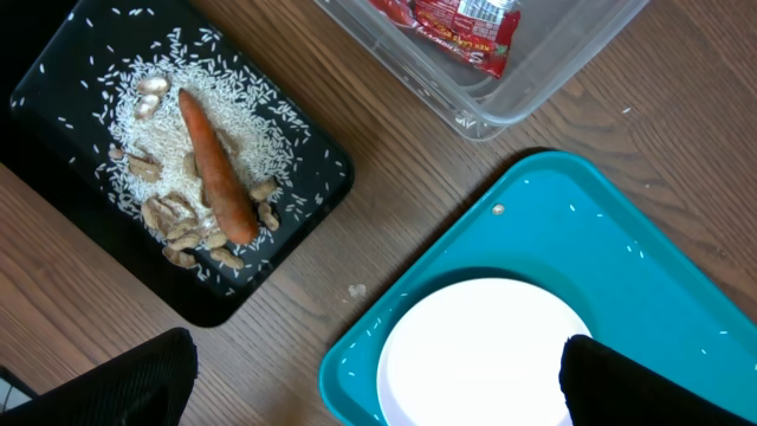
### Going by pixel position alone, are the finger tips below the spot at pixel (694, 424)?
No.

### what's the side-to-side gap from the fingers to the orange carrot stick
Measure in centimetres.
Roughly 12.1 centimeters to the left.

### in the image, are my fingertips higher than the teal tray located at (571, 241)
No.

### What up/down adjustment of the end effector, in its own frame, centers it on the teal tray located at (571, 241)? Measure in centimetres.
It's 8.8 centimeters down.

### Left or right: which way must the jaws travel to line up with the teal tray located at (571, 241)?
Right!

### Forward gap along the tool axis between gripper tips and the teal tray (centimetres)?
The teal tray is 20.5 centimeters ahead.

